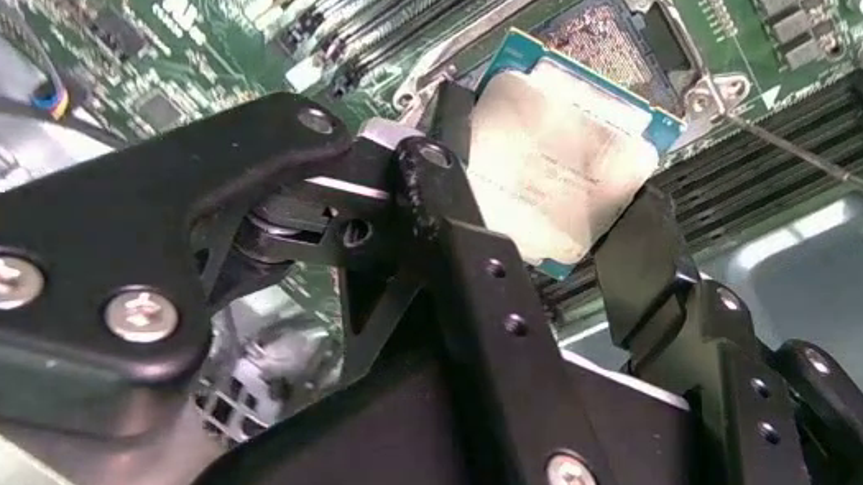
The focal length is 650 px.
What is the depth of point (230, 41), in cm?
21.0
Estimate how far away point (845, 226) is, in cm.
23.6
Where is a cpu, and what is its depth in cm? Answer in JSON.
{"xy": [554, 163], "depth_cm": 14.8}
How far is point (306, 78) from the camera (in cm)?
19.7
